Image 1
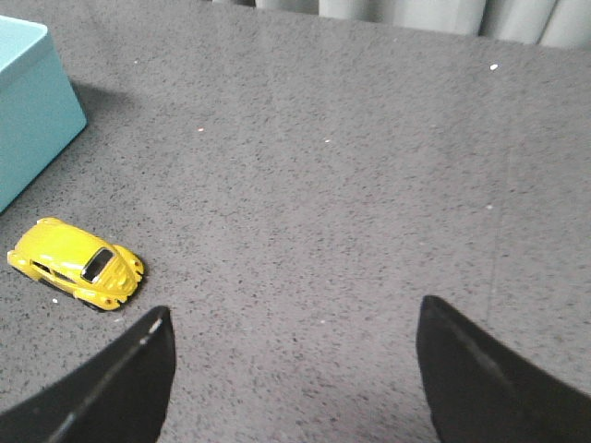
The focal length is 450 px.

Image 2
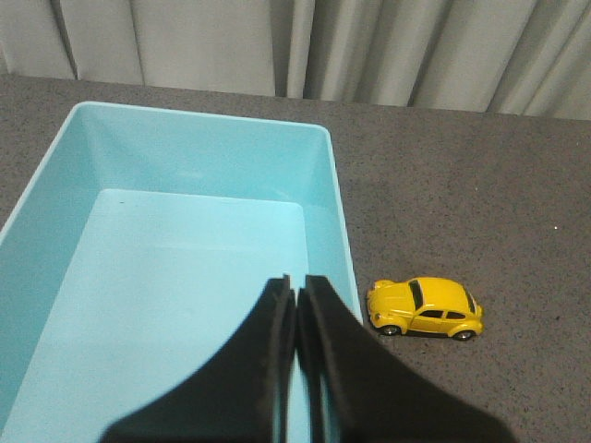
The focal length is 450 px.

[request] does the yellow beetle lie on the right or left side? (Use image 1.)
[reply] Left.
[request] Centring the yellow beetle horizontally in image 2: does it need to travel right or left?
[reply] Left.
